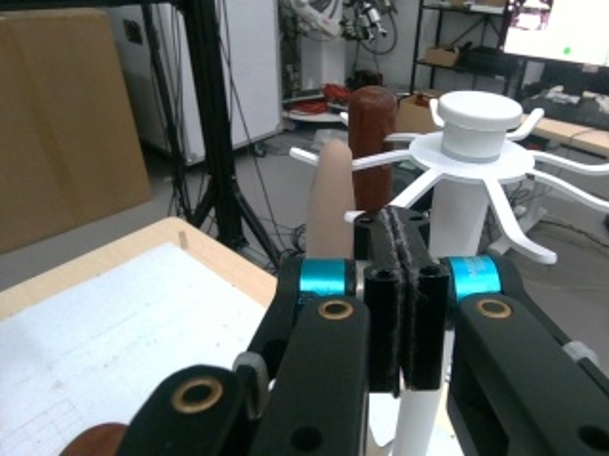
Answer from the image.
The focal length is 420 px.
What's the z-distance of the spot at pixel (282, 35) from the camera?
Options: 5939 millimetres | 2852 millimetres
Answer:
2852 millimetres
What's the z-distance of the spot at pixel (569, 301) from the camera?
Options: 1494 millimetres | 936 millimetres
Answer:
1494 millimetres
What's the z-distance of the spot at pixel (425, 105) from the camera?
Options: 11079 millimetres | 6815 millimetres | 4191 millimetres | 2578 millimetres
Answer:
2578 millimetres
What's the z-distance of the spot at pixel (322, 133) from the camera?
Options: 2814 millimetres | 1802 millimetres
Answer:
2814 millimetres
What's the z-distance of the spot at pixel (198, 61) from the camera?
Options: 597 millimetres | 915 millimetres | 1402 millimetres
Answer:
1402 millimetres
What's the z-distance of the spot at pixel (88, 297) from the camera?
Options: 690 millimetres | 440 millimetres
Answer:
690 millimetres
